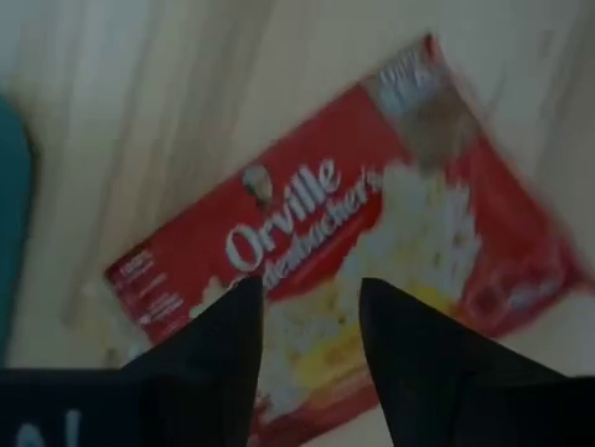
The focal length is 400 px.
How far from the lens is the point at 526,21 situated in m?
0.145

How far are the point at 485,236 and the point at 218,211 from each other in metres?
0.097

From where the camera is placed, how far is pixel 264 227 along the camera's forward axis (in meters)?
0.153

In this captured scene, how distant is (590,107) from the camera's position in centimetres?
14.3

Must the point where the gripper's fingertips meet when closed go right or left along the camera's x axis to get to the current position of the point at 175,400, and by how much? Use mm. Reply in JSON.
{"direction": "left", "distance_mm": 17}

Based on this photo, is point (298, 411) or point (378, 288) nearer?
point (378, 288)

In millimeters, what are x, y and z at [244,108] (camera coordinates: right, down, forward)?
(-22, -47, 164)

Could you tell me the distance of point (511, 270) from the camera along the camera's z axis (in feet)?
0.457

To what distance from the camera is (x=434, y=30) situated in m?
0.150

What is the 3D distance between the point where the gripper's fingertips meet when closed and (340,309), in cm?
4.4

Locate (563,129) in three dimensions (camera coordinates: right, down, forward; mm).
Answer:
(94, -33, 145)

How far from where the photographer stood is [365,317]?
9.9 cm

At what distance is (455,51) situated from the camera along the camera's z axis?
149 mm

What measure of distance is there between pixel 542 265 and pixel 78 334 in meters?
0.195

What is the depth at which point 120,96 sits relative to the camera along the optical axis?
0.567 ft

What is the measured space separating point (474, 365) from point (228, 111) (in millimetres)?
135

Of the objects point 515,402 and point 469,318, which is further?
point 469,318

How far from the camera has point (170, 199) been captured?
6.75 inches

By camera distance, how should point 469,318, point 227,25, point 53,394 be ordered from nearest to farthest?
point 53,394 < point 469,318 < point 227,25

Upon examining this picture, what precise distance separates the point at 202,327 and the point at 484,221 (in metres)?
0.108

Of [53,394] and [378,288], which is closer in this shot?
[53,394]

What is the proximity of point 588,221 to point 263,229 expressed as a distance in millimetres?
116

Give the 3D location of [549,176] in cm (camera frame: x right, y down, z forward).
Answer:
(9.0, -1.7, 14.6)

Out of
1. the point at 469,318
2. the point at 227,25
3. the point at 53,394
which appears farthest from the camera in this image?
the point at 227,25

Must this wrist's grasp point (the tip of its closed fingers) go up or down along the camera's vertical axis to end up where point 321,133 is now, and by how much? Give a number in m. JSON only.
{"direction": "up", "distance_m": 0.053}

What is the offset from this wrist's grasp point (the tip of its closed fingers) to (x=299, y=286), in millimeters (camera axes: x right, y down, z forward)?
(-5, 4, 43)

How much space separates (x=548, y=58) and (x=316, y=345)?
0.133m
